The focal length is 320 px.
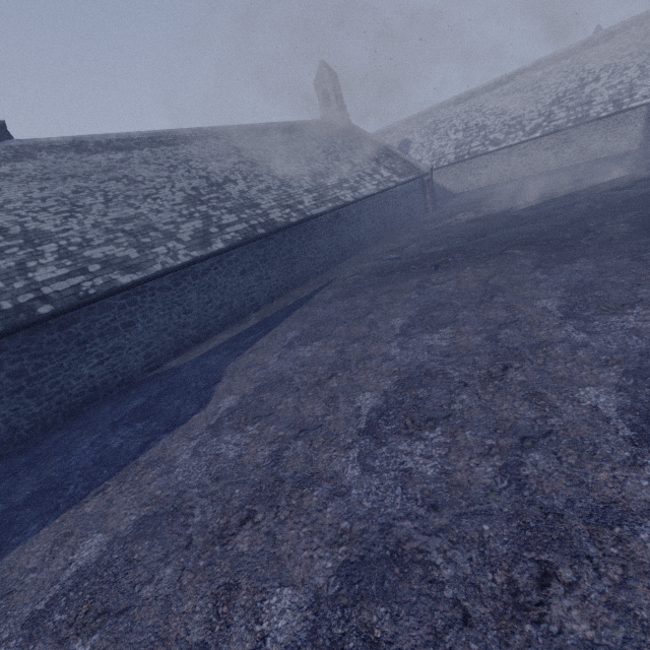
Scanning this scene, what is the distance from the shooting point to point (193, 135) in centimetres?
1800

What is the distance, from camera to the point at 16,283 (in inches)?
352

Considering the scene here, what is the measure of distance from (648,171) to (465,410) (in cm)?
2003

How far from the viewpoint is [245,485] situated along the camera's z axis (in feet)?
16.0

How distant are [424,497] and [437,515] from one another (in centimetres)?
27

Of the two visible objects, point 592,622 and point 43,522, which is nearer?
point 592,622

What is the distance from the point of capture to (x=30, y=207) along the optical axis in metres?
11.0

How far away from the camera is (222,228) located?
43.5 ft

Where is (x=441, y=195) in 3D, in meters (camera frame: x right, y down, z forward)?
(12.18, -13.56, 34.03)

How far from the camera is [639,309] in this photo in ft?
19.6

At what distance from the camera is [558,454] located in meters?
3.85

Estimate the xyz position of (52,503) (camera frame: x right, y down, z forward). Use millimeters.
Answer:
(-4946, 3233, 5895)

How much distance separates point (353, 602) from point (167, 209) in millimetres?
14000

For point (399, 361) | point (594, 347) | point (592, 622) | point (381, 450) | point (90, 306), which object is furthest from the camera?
point (90, 306)

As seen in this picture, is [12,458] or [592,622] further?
[12,458]

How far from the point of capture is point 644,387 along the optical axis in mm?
4355

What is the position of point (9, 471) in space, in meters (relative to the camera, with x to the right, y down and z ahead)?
(-7.23, 3.36, 7.45)

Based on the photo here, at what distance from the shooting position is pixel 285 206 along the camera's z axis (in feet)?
51.9

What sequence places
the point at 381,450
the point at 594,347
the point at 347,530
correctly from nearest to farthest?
the point at 347,530 < the point at 381,450 < the point at 594,347

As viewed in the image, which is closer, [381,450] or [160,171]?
[381,450]

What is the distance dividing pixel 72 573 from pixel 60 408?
6.20m

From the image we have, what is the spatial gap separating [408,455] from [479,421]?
115 cm

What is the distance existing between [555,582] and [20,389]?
11354 millimetres
